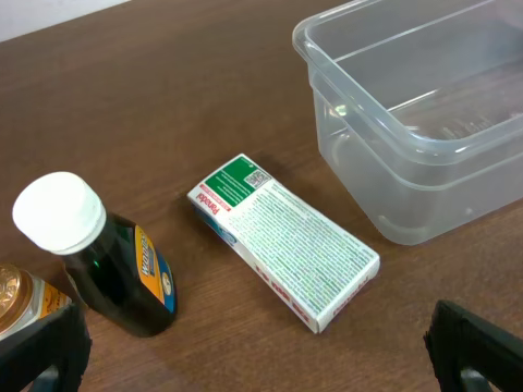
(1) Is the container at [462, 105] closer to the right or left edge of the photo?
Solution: Right.
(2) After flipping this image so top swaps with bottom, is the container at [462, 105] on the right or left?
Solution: Right.
